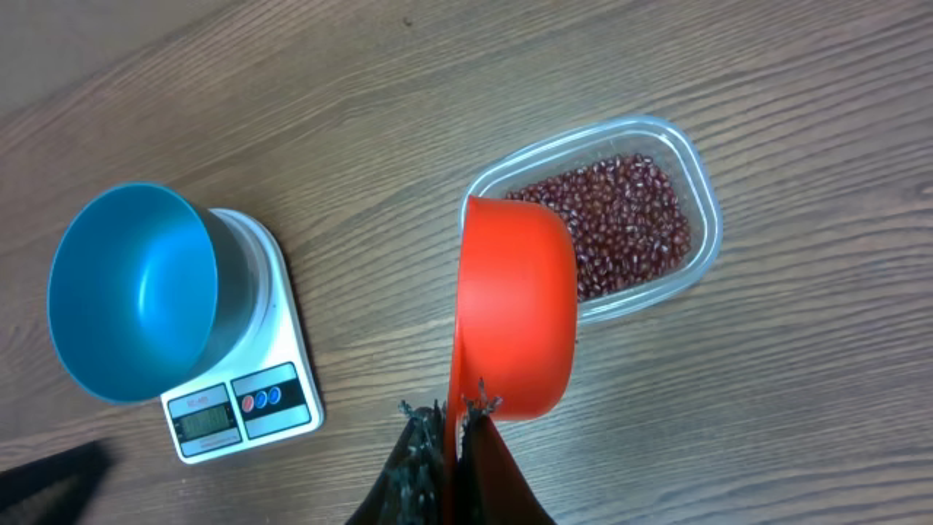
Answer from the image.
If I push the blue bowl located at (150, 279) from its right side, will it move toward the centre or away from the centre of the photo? away from the centre
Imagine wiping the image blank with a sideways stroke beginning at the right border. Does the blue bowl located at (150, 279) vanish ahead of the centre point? no
